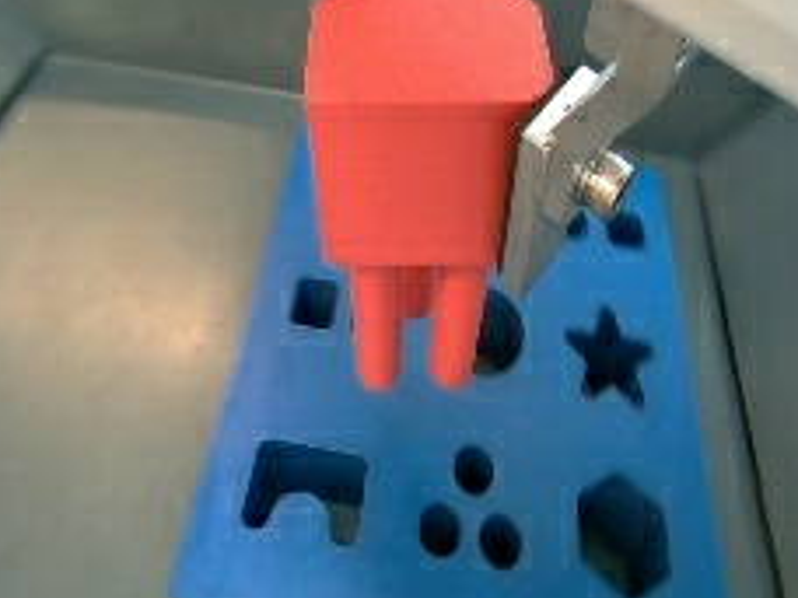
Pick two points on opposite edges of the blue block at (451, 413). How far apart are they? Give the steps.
Physical size ≈ 22.7 cm
Opposite edges: (235, 378), (701, 455)
Size in pixels = sqrt((701 - 235)^2 + (455 - 378)^2) = 472 px
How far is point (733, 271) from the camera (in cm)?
36.3
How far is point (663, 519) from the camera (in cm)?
24.7
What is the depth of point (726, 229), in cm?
37.9
